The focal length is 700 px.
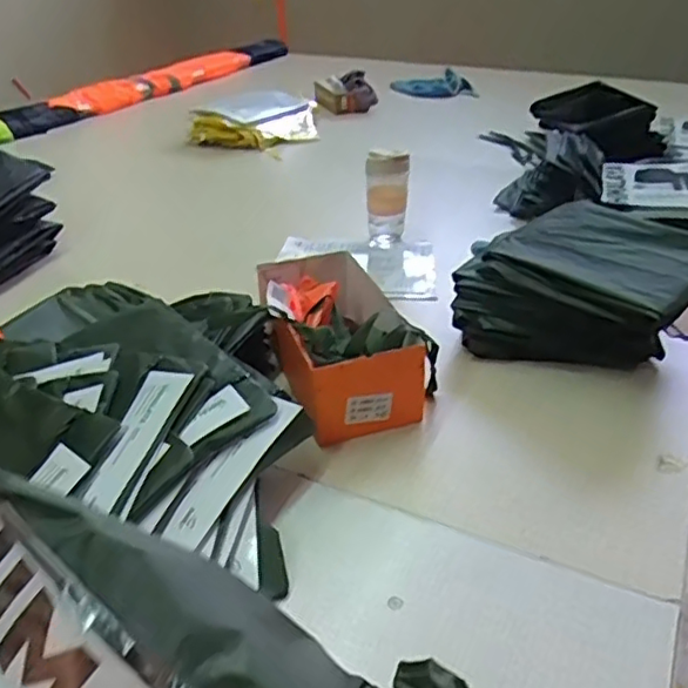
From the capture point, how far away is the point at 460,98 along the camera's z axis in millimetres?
2169

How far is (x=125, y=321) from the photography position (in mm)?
933

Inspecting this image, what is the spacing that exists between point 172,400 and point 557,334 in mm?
550

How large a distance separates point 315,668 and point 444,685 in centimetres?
7.9

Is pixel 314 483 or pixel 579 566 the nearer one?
pixel 579 566

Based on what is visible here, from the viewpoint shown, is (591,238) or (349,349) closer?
(349,349)

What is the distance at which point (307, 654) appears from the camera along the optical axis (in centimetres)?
33.2

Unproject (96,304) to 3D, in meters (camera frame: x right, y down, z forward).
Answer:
(-0.386, -0.061, 1.092)

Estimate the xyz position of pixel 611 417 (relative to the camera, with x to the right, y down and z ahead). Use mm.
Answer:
(372, 102, 973)

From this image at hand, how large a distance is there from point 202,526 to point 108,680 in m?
0.437

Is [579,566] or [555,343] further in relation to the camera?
[555,343]

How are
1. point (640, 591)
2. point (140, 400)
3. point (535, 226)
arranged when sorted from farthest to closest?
point (535, 226) → point (140, 400) → point (640, 591)

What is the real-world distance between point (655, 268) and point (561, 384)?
0.210m

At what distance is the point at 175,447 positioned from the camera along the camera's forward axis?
0.746 metres

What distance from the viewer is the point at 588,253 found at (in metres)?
1.054

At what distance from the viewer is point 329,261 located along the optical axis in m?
1.052

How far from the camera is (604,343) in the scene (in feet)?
3.238

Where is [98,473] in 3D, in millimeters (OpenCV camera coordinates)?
(-258, 136, 735)

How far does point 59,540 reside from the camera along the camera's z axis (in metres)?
0.294

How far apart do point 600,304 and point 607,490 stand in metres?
0.254

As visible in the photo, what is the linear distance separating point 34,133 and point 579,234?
177.7 cm

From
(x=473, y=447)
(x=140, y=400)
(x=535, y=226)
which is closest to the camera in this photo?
(x=140, y=400)

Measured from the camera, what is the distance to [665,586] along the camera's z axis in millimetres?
703
